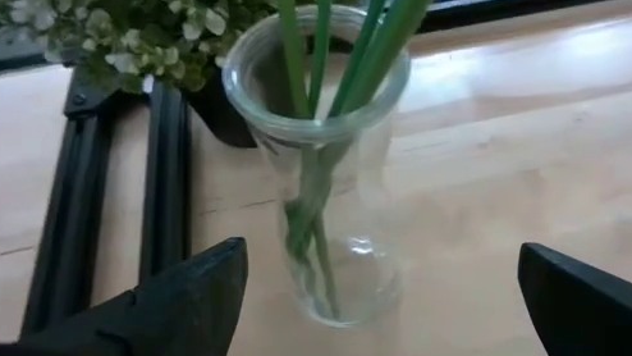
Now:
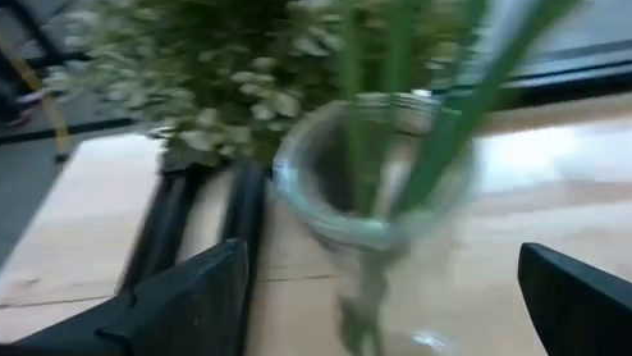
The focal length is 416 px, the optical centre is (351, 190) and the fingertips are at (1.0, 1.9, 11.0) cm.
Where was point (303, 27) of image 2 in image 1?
out of view
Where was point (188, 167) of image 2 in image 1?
[104, 101]
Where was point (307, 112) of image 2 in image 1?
[236, 29]
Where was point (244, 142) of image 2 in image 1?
[173, 64]
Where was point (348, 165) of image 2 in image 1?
[288, 80]
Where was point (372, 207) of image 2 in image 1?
[314, 110]
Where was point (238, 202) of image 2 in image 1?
[162, 140]
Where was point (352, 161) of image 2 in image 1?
[292, 76]
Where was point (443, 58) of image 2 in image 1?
out of view
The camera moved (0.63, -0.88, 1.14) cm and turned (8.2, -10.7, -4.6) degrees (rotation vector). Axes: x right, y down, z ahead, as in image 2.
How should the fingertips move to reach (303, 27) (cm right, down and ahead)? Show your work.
In image 1: out of view, so can't triangulate
Depth by eye ≈ 12.7 cm
Right of the camera = (x - centre x) × depth / focal length = (303 - 351) × 12.7 / 416 = -1.5 cm
Down from the camera = (y - centre y) × depth / focal length = (27 - 190) × 12.7 / 416 = -5.0 cm
Offset = (right, down, depth) - fingertips = (-1.5, -5.0, 12.7) - (1.0, 1.9, 11.0) = (-2.5, -6.9, 1.7) cm
Between the fingers? no
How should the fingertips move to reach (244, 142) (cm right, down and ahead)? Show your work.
In image 1: (173, 64)
Lens distortion: small
Corrected for the turn = (173, 64) rotated by (-8.2, 10.7, 4.6) degrees = (270, 122)
Shift in x = 270 - 244 = 26 px
Pixels from centre = 270 - 351 = -81 px
Depth = (focal length × move right - pixels from centre × move ahead) / shift = (416 × 0.63 - (-81) × 1.14) / 26 = (262.08 - (-92.34)) / 26 = 354.42 / 26 = 13.6 cm
Right of the camera = (x - centre x) × depth / focal length = (244 - 351) × 13.6 / 416 = -3.5 cm
Down from the camera = (y - centre y) × depth / focal length = (142 - 190) × 13.6 / 416 = -1.6 cm
Offset = (right, down, depth) - fingertips = (-3.5, -1.6, 13.6) - (1.0, 1.9, 11.0) = (-4.5, -3.5, 2.6) cm
Between the fingers? no
